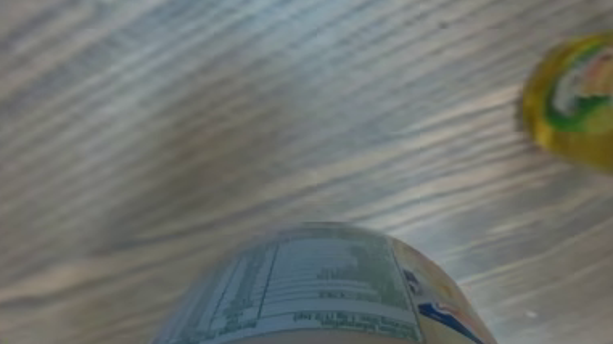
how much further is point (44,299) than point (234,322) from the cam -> 18.1 cm.
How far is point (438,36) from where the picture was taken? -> 25.2 cm.
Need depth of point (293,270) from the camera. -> 8.8 cm.
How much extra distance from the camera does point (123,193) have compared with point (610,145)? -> 5.3 cm.
